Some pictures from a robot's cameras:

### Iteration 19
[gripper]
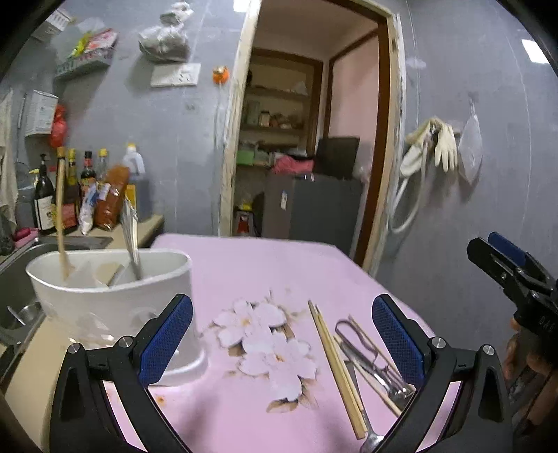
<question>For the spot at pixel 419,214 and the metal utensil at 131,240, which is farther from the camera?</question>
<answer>The spot at pixel 419,214.</answer>
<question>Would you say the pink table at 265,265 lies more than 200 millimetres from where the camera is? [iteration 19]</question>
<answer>Yes.</answer>
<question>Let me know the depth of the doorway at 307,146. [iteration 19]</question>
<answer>1931 millimetres.</answer>

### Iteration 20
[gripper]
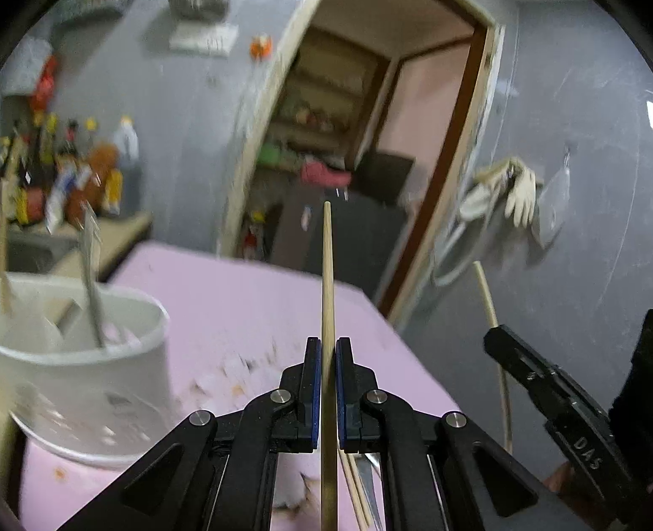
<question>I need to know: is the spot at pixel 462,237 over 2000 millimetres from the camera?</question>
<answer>No.</answer>
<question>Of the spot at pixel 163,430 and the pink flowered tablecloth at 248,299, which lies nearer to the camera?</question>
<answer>The spot at pixel 163,430.</answer>
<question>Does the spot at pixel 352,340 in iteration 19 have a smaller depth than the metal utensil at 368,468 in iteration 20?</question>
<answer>No.</answer>

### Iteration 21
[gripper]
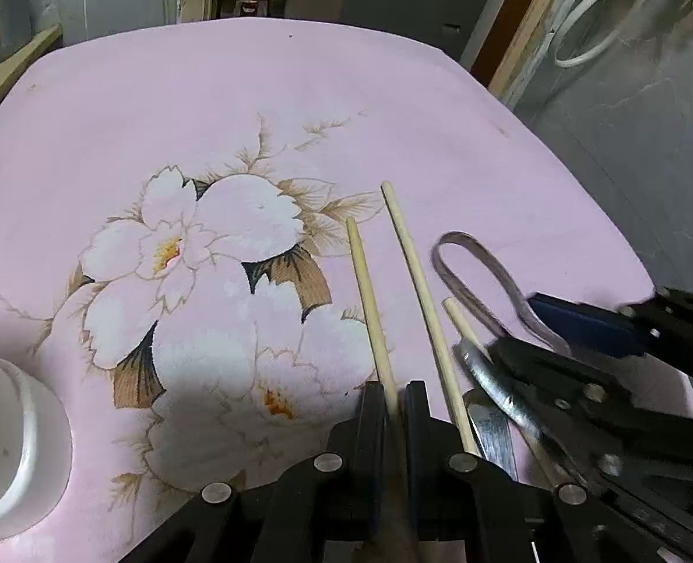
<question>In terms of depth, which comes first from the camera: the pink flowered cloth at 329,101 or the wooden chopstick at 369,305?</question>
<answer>The wooden chopstick.</answer>
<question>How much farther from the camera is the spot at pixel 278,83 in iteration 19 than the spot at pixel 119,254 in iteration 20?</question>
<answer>1351 millimetres.</answer>
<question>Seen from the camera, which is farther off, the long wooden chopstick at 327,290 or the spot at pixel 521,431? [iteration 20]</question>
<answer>The spot at pixel 521,431.</answer>

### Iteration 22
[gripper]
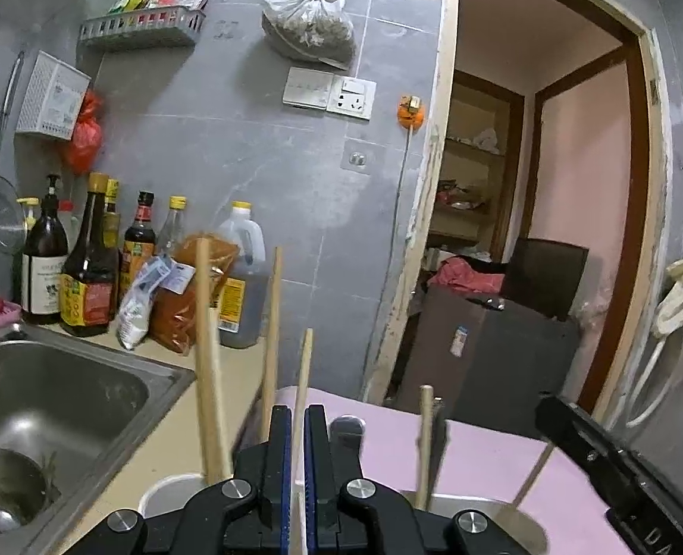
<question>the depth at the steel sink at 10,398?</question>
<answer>372 millimetres.</answer>
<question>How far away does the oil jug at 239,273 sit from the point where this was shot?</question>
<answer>598 millimetres.</answer>
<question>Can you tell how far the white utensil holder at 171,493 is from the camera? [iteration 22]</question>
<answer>123 millimetres.</answer>
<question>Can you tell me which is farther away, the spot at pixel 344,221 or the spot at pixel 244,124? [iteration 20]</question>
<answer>The spot at pixel 344,221.</answer>
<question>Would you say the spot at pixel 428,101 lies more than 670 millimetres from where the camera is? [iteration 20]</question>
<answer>Yes.</answer>
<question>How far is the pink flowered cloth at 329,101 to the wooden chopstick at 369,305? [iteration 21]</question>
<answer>149 millimetres.</answer>
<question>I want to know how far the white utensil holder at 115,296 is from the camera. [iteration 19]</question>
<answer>114 millimetres.</answer>
